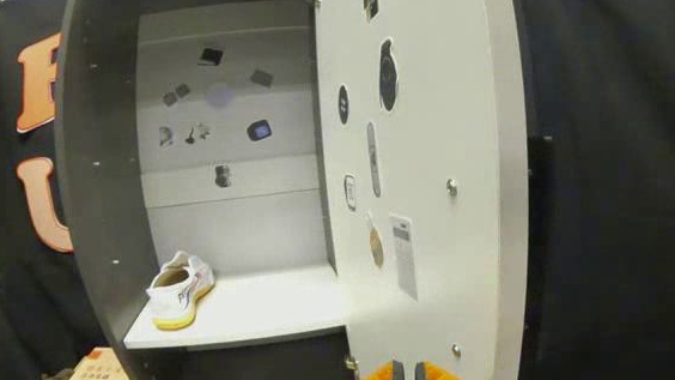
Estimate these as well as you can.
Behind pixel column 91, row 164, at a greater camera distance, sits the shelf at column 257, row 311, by 3.0 inches.
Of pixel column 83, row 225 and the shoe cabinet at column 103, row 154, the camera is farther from the shoe cabinet at column 103, row 154.
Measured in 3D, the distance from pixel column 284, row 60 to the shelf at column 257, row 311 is 20.6 inches.
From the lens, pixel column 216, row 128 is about 28.0 inches away.
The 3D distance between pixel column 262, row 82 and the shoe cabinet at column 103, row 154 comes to 13.5 inches.
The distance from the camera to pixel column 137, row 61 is 26.0 inches.
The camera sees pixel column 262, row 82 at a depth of 28.5 inches.
